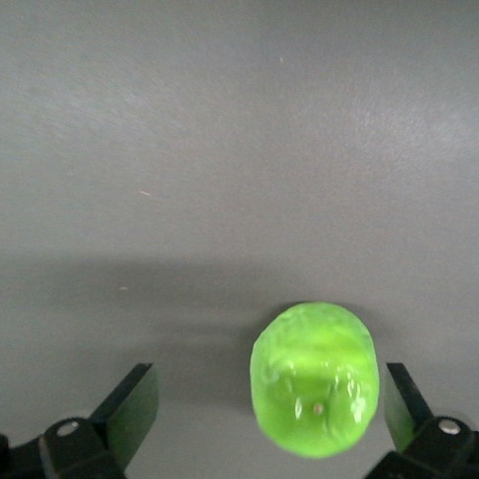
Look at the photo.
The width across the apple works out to 0.065 m.
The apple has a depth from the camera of 0.179 m.
